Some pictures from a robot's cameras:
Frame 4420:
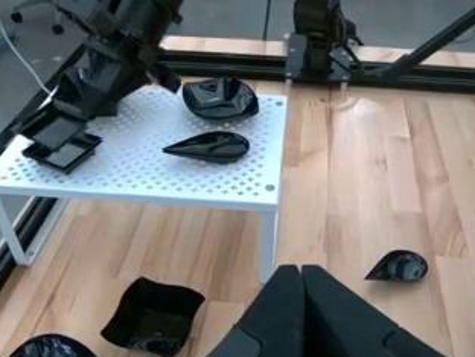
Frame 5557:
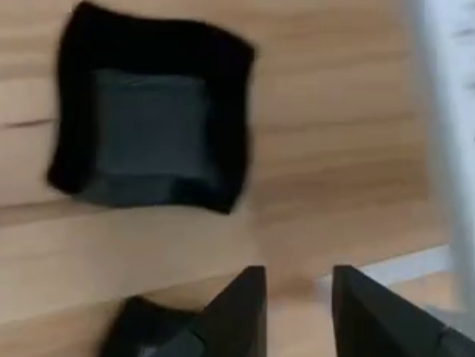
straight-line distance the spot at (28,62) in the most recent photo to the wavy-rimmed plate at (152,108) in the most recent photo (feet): 0.2
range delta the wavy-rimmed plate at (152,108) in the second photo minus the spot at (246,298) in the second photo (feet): 0.6
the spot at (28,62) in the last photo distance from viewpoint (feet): 0.8
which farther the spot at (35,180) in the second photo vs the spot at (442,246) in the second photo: spot at (442,246) in the second photo
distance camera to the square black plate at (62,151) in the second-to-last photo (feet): 1.8
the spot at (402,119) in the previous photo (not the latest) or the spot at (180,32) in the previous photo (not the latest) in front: spot at (402,119) in the previous photo (not the latest)
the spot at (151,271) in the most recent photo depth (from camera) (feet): 0.8
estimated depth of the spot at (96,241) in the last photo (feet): 0.8
